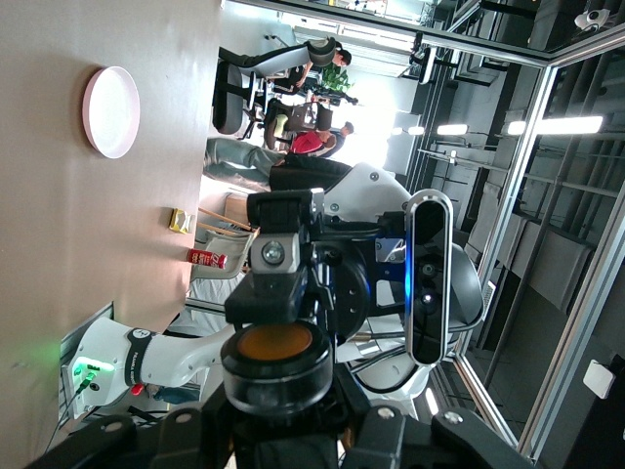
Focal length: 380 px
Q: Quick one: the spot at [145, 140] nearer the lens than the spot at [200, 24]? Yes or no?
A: Yes
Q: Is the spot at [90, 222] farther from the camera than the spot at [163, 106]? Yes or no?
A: No
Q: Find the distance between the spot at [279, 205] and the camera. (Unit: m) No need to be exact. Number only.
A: 0.15
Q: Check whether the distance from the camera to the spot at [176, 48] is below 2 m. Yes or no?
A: Yes
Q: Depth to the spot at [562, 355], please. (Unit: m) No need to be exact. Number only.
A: 1.06
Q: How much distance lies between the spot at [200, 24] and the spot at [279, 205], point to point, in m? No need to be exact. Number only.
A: 1.25
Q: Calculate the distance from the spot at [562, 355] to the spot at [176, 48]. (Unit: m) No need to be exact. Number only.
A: 1.38
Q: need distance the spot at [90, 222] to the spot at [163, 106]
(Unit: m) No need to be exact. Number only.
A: 0.41
